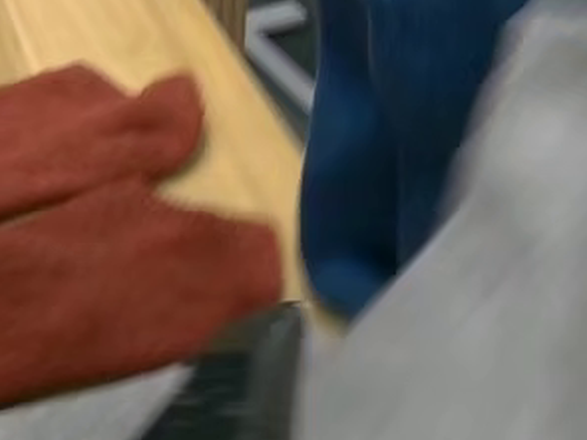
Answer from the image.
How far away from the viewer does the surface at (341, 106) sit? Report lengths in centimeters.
24.5 centimeters from the camera.
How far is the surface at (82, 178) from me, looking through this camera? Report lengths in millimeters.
346 millimeters from the camera.
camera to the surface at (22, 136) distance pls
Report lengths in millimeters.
The camera is 358 millimeters from the surface at (22, 136).
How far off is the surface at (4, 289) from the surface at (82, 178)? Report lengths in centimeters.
Best guess: 6.4 centimeters.
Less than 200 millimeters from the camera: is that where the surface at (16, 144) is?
no
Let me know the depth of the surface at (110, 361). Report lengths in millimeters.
Its depth is about 281 millimeters.
